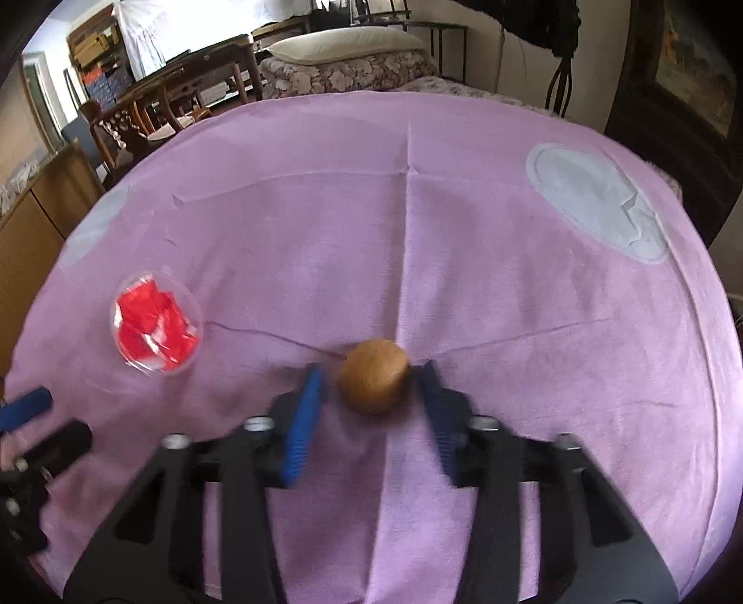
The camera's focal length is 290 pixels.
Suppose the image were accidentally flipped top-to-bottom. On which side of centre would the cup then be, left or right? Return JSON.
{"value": "left"}
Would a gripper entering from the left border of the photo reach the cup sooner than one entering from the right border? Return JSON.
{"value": "yes"}
